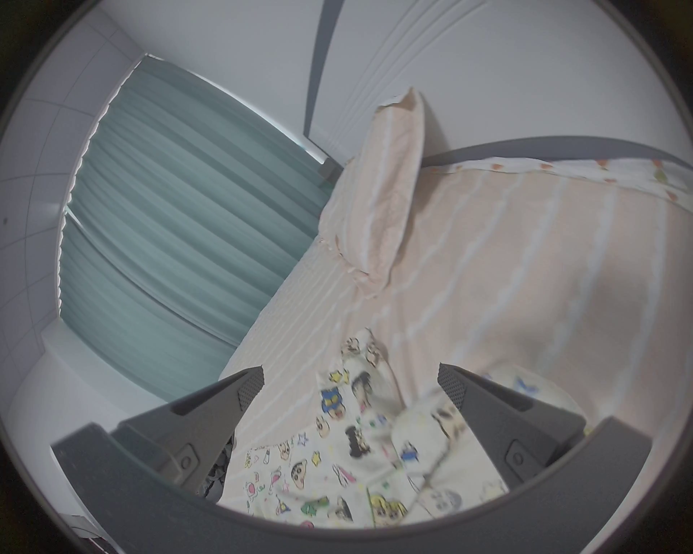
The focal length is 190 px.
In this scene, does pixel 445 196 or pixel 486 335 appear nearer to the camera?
pixel 486 335

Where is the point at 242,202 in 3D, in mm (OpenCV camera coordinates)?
(-793, -575, 1252)

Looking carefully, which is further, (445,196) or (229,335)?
(229,335)

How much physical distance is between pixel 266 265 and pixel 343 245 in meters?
1.182

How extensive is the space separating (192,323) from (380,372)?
1877mm

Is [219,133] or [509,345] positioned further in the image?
[219,133]

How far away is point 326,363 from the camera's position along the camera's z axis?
0.354 meters

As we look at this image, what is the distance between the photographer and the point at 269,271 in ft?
4.824

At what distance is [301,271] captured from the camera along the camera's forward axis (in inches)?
38.55

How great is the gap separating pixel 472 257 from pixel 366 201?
0.238 meters

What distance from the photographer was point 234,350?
1.567m

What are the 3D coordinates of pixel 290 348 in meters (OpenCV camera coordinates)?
(-0.166, 0.212, 0.528)

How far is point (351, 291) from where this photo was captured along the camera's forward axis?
434 mm

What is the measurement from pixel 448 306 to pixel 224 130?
1770 millimetres

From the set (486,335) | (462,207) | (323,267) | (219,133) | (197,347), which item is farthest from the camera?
(197,347)

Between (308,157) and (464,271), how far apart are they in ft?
4.842

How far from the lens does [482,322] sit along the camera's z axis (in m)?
0.182

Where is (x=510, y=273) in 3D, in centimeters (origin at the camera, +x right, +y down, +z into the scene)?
(19.5, -0.5, 17.9)

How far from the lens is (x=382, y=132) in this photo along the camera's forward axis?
34.9 centimetres

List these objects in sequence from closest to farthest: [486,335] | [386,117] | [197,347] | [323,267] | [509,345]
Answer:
1. [509,345]
2. [486,335]
3. [386,117]
4. [323,267]
5. [197,347]

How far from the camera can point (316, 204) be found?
1.456m

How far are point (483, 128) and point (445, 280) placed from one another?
0.313 meters

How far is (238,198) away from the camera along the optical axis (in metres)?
1.234
